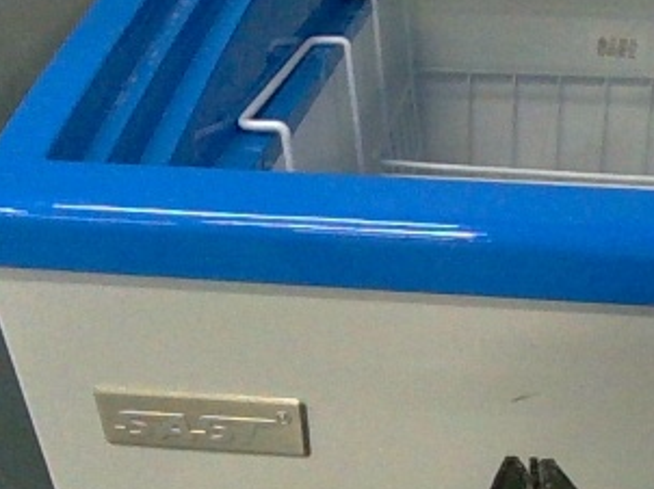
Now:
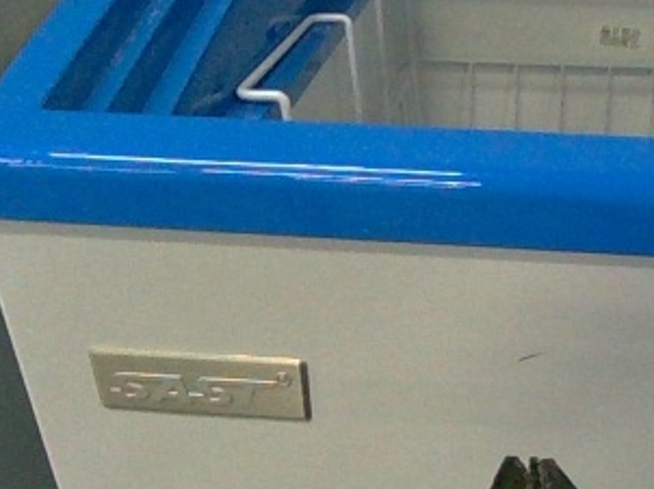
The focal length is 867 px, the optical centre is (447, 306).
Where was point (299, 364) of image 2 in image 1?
[299, 404]
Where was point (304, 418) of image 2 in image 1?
[304, 454]
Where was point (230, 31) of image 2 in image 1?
[230, 63]
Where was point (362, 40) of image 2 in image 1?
[361, 59]
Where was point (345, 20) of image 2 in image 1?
[343, 42]
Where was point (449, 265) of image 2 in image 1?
[445, 311]
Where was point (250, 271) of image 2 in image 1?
[251, 316]
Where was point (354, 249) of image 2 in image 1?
[352, 297]
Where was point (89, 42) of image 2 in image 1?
[93, 85]
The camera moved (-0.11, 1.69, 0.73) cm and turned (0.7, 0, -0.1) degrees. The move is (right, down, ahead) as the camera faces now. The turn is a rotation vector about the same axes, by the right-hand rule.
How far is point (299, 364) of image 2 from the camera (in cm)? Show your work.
Same point in image 1: (299, 404)
Lens distortion: small
With the camera's turn undone = (299, 404) rotated by (-0.7, 0, 0.1) degrees = (299, 414)
Disparity in y = 414 − 364 = 50 px
Pixels from centre = 414 − 306 = 108 px
Depth = (focal length × move down − pixels from centre × move ahead) / disparity = (867 × 1.69 − 108 × 0.73) / 50 = (1465.23 − 78.84) / 50 = 1386.39 / 50 = 27.7 cm
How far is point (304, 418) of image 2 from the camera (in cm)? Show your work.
Same point in image 1: (304, 454)
Lens distortion: small
With the camera's turn undone = (304, 454) rotated by (-0.7, 0, 0.1) degrees = (303, 465)
Disparity in y = 465 − 418 = 47 px
Pixels from centre = 465 − 306 = 159 px
Depth = (focal length × move down − pixels from centre × move ahead) / disparity = (867 × 1.69 − 159 × 0.73) / 47 = (1465.23 − 116.07) / 47 = 1349.16 / 47 = 28.7 cm
